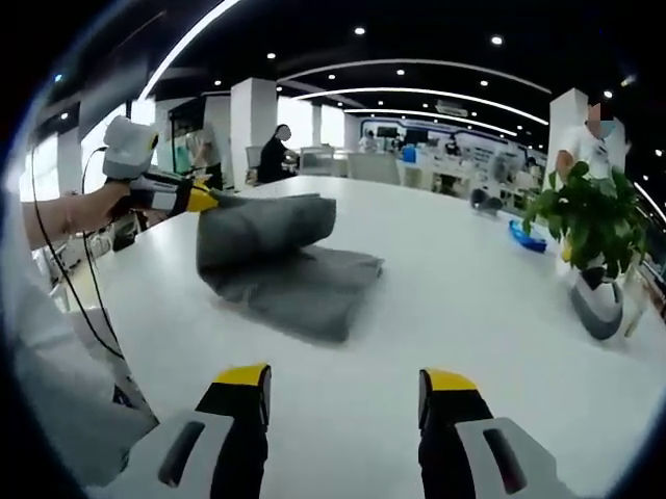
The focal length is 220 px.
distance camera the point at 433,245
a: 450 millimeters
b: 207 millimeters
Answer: a
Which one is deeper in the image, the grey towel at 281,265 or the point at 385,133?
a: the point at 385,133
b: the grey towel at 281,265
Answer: a
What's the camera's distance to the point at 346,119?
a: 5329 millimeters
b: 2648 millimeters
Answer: a
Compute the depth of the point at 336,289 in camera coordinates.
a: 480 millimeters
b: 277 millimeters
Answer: b
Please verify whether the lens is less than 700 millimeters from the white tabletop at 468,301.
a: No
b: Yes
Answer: b
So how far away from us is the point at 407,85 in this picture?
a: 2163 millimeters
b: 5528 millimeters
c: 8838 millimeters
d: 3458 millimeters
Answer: d
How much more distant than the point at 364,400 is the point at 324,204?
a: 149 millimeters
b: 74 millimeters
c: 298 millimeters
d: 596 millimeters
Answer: a
